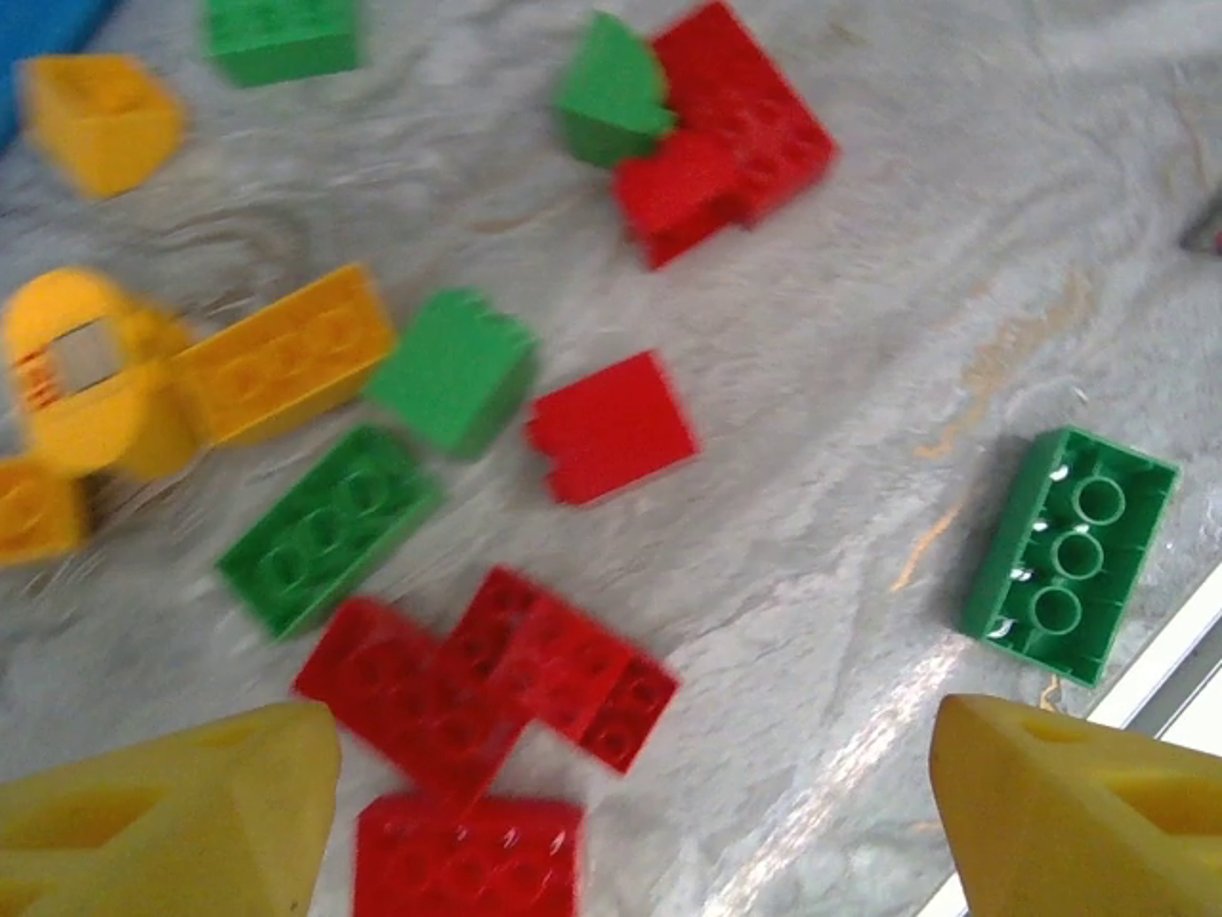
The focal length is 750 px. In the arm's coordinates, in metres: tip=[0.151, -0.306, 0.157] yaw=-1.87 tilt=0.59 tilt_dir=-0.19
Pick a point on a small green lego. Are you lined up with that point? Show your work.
Small green lego: pixel (455, 377)
Spot straight below the gripper: (665, 638)
Error right in the picture ≈ -0.057 m
Error up in the picture ≈ 0.075 m
Picture right, in the arm's axes = (cos(yaw), sin(yaw)) = (cos(-1.87), sin(-1.87)) = (-0.295, -0.956)
Picture up, in the arm's axes = (-sin(yaw), cos(yaw)) = (0.956, -0.295)
Move = error right × picture right + error up × picture up = -0.057 × (-0.295, -0.956) + 0.075 × (0.956, -0.295) = (0.089, 0.032) m
Goal = tip + move = (0.151, -0.306) + (0.089, 0.032) = (0.240, -0.274) m
Length of the move = √(0.089² + 0.032²) = 0.095 m
Lined up (within 0.02 m)? 0.095 ≥ 0.02, so no
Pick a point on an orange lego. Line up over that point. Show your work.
Orange lego: pixel (100, 115)
Spot straight below the gripper: (665, 638)
Error right in the picture ≈ -0.179 m
Error up in the picture ≈ 0.166 m
Picture right, in the arm's axes = (cos(yaw), sin(yaw)) = (cos(-1.87), sin(-1.87)) = (-0.295, -0.956)
Picture up, in the arm's axes = (-sin(yaw), cos(yaw)) = (0.956, -0.295)
Move = error right × picture right + error up × picture up = -0.179 × (-0.295, -0.956) + 0.166 × (0.956, -0.295) = (0.212, 0.122) m
Goal = tip + move = (0.151, -0.306) + (0.212, 0.122) = (0.363, -0.184) m
Length of the move = √(0.212² + 0.122²) = 0.245 m
Lined up already (within 0.02 m)? 0.245 ≥ 0.02, so no
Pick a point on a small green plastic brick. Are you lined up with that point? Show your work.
Small green plastic brick: pixel (1054, 583)
Spot straight below the gripper: (665, 638)
Error right in the picture ≈ 0.107 m
Error up in the picture ≈ 0.017 m
Picture right, in the arm's axes = (cos(yaw), sin(yaw)) = (cos(-1.87), sin(-1.87)) = (-0.295, -0.956)
Picture up, in the arm's axes = (-sin(yaw), cos(yaw)) = (0.956, -0.295)
Move = error right × picture right + error up × picture up = 0.107 × (-0.295, -0.956) + 0.017 × (0.956, -0.295) = (-0.015, -0.107) m
Goal = tip + move = (0.151, -0.306) + (-0.015, -0.107) = (0.136, -0.413) m
Length of the move = √((-0.015)² + (-0.107)²) = 0.108 m
Lined up (within 0.02 m)? 0.108 ≥ 0.02, so no
